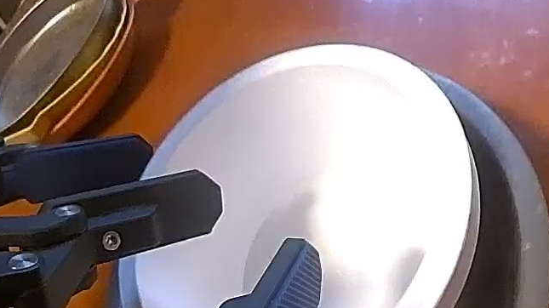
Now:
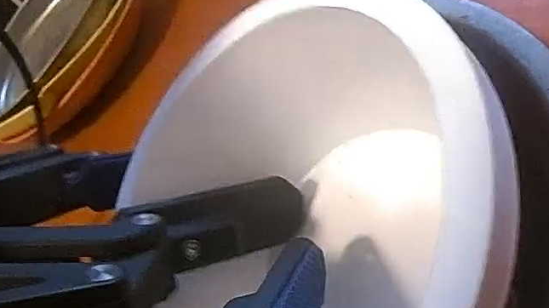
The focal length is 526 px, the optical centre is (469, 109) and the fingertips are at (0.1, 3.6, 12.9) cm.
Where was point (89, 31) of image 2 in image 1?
[86, 63]
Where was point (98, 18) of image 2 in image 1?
[94, 51]
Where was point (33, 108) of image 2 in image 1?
[28, 130]
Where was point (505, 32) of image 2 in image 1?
[465, 105]
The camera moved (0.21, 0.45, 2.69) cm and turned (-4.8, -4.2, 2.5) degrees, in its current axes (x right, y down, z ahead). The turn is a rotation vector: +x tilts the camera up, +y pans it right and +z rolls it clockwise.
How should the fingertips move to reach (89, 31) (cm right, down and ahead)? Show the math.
Match in image 1: (86, 63)
Lens distortion: noticeable, but triangulation still works here
Corrected for the turn = (86, 63) rotated by (4.8, 4.2, -2.5) degrees = (136, 37)
Parallax in x = 136 - 89 = 47 px
Pixels from centre = 136 - 469 = -333 px
Depth = (focal length * move right - pixels from centre * move ahead) / parallax = (526 * 0.21 - (-333) * 2.69) / 47 = (110.46 - (-895.77)) / 47 = 1006.23 / 47 = 21.4 cm
Right of the camera ~ -19.3 cm
Down from the camera ~ -3.9 cm
From the fingertips = (right, down, depth) - fingertips = (-19.3, -3.9, 21.4) - (0.1, 3.6, 12.9) = (-19.4, -7.5, 8.5) cm
Would the fingertips close on that exact spot? no
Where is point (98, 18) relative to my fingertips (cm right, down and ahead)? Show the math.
Match in image 1: (94, 51)
Lens distortion: noticeable, but triangulation still works here
Corrected for the turn = (94, 51) rotated by (4.8, 4.2, -2.5) degrees = (143, 25)
Parallax in x = 143 - 98 = 45 px
Pixels from centre = 143 - 469 = -326 px
Depth = (focal length * move right - pixels from centre * move ahead) / parallax = (526 * 0.21 - (-326) * 2.69) / 45 = (110.46 - (-876.94)) / 45 = 987.4 / 45 = 21.9 cm
Right of the camera ~ -19.1 cm
Down from the camera ~ -4.7 cm
From the fingertips = (right, down, depth) - fingertips = (-19.1, -4.7, 21.9) - (0.1, 3.6, 12.9) = (-19.2, -8.3, 9.0) cm
Would the fingertips close on that exact spot? no
